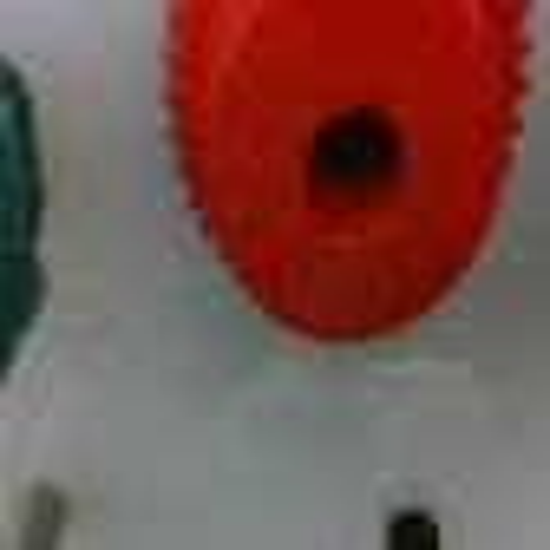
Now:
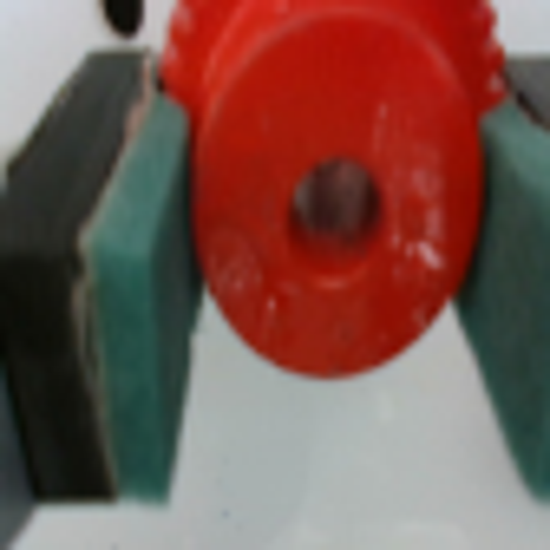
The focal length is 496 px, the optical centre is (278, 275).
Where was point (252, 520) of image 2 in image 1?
out of view
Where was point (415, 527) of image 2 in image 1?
out of view
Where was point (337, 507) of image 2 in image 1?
out of view
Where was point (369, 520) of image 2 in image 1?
out of view
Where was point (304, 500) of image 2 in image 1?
out of view
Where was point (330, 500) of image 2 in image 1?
out of view
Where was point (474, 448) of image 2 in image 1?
out of view
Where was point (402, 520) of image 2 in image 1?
out of view
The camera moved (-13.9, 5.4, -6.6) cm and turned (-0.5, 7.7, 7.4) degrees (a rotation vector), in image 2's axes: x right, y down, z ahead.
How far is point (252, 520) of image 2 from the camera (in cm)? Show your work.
Match in image 1: out of view, so can't triangulate
Depth by eye ≈ 40.2 cm
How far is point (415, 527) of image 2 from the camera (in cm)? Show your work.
Match in image 1: out of view, so can't triangulate
Depth by eye ≈ 41.0 cm
